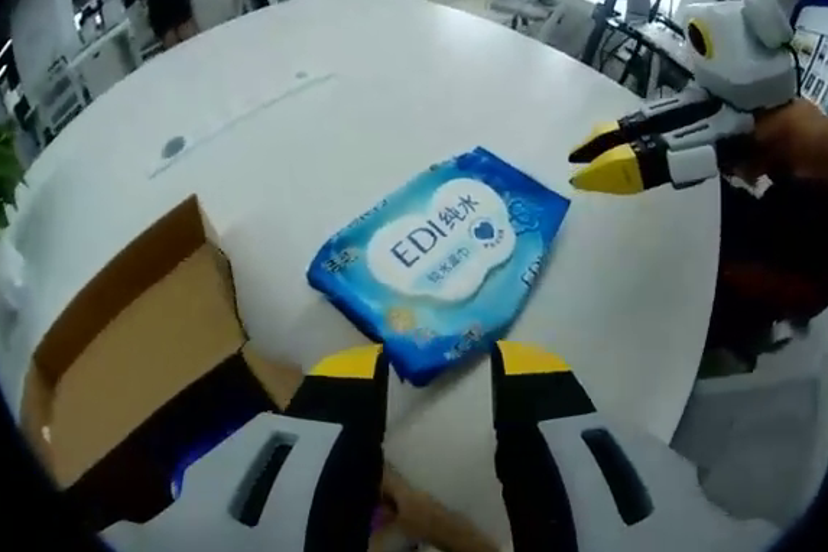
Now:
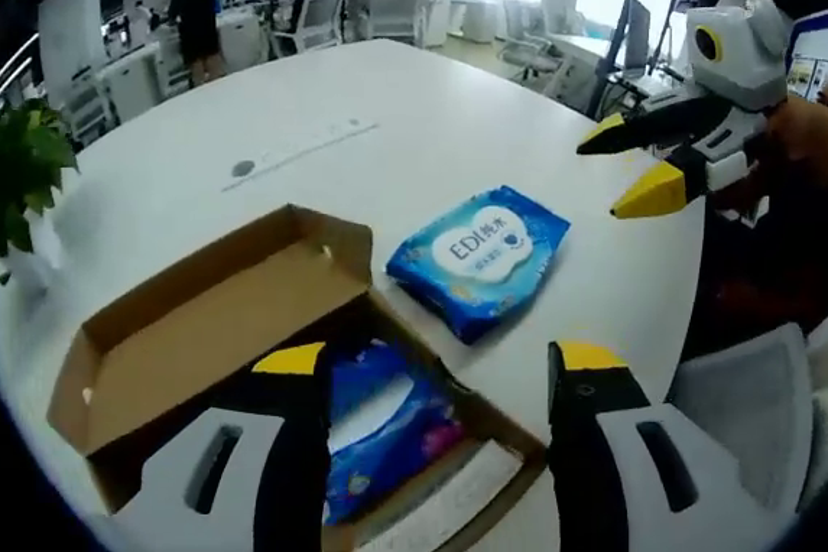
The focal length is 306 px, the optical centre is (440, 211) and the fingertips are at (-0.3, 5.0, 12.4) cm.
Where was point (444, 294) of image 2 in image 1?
[378, 324]
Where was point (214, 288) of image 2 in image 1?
[124, 312]
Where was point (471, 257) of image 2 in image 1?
[423, 263]
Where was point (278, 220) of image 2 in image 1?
[176, 221]
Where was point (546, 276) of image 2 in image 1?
[534, 286]
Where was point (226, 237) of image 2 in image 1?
[123, 253]
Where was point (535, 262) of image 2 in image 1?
[519, 265]
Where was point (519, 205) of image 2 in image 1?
[499, 176]
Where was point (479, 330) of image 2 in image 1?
[431, 374]
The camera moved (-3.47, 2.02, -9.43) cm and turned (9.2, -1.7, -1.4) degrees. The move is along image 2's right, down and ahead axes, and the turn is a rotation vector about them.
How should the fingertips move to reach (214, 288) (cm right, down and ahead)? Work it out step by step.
Match in image 1: (124, 312)
Lens distortion: too large to triangulate
Estimated depth ≈ 22.9 cm
Right of the camera ≈ -21.8 cm
Down from the camera ≈ 7.4 cm
Offset = (right, down, depth) − fingertips = (-21.8, 7.4, 22.9) − (-0.3, 5.0, 12.4) = (-21.5, 2.4, 10.5) cm
Between the fingers? no
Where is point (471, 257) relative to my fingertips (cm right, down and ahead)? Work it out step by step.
Match in image 1: (423, 263)
Lens distortion: small
Corrected for the turn = (423, 263) rotated by (-9.2, 1.7, 1.4) degrees = (430, 315)
Disparity in y = 315 − 257 = 58 px
Pixels from centre = 315 − 211 = 104 px
Depth = (focal length × move down − pixels from centre × move ahead) ÷ disparity = (306 × 2.02 − 104 × (-9.43)) ÷ 58 = (618.12 − (-980.72)) ÷ 58 = 1598.84 ÷ 58 = 27.6 cm
Right of the camera = (x − centre x) × depth ÷ focal length = (471 − 440) × 27.6 ÷ 306 = 2.8 cm
Down from the camera = (y − centre y) × depth ÷ focal length = (257 − 211) × 27.6 ÷ 306 = 4.1 cm
Offset = (right, down, depth) − fingertips = (2.8, 4.1, 27.6) − (-0.3, 5.0, 12.4) = (3.1, -0.9, 15.2) cm
Between the fingers? no
